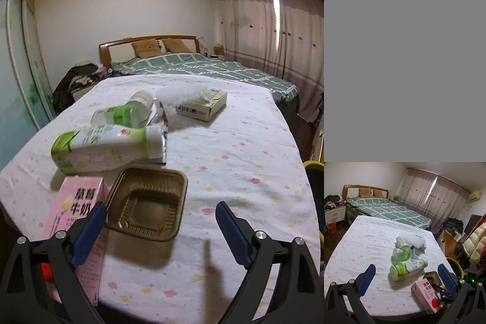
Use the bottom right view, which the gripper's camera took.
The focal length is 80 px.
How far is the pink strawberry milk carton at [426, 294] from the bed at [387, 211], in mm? approx 1606 mm
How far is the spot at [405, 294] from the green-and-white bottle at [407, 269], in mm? approx 85 mm
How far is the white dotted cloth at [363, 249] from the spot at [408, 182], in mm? approx 3795 mm
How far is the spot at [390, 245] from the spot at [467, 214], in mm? approx 3269 mm
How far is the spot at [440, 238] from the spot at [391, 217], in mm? approx 1474 mm
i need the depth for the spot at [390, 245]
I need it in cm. It's 38.3 cm away.
